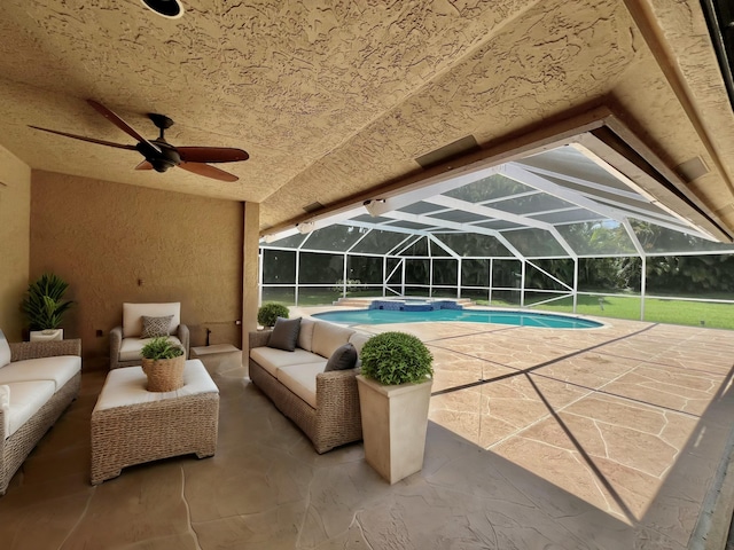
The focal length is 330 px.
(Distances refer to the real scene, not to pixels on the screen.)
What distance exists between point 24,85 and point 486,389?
18.0 feet

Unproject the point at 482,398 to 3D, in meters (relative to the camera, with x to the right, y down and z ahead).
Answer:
(1.45, 1.55, 4.15)

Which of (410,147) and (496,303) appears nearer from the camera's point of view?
(410,147)

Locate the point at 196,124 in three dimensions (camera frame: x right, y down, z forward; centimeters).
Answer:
(-153, -136, 297)

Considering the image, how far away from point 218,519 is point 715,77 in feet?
12.6

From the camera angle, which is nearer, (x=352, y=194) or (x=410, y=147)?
(x=410, y=147)

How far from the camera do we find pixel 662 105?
84.7 inches

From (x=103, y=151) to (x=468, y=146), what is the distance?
4.03m

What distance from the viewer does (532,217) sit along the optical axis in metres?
10.2

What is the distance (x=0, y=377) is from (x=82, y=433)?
857mm

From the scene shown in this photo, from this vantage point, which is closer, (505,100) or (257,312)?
(505,100)

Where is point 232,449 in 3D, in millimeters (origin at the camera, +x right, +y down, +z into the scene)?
(-1166, 1513, 2854)

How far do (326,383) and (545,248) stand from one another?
1226 cm

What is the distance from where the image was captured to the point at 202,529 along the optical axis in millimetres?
1952

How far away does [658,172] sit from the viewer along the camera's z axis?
276 centimetres

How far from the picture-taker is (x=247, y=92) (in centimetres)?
243

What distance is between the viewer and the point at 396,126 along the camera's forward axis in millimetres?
3059

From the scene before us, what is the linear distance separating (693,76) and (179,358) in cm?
402

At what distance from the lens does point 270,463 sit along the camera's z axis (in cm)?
265

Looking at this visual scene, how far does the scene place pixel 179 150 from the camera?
8.93 feet

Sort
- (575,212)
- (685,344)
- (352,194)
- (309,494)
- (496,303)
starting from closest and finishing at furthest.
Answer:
1. (309,494)
2. (352,194)
3. (685,344)
4. (575,212)
5. (496,303)

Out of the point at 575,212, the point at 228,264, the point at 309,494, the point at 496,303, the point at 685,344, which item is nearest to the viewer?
the point at 309,494

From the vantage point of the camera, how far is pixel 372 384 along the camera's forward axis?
2531 mm
